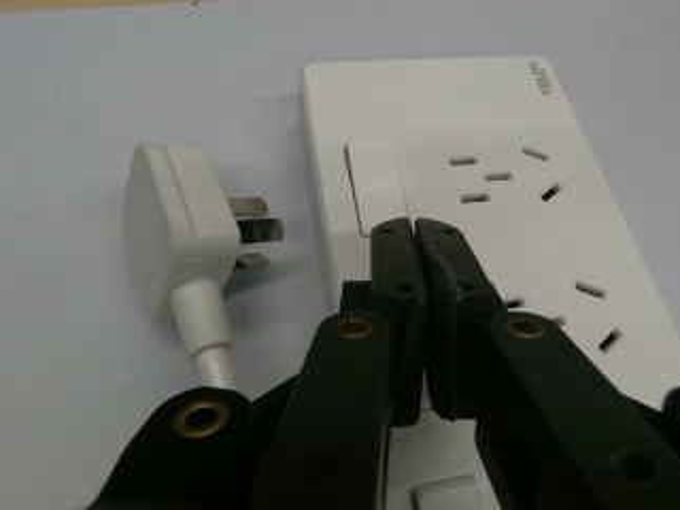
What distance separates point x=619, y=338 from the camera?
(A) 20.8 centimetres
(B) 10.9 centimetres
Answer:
(B)
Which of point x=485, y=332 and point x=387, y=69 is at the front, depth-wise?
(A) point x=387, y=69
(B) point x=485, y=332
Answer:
(B)
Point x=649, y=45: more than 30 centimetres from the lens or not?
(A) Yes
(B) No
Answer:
(B)
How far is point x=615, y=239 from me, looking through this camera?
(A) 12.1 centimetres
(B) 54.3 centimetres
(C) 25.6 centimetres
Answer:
(A)
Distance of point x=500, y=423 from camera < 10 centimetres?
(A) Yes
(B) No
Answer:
(A)
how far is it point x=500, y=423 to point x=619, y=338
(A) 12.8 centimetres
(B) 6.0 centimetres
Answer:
(B)
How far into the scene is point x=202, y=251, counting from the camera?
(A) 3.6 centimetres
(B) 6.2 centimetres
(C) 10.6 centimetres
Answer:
(C)
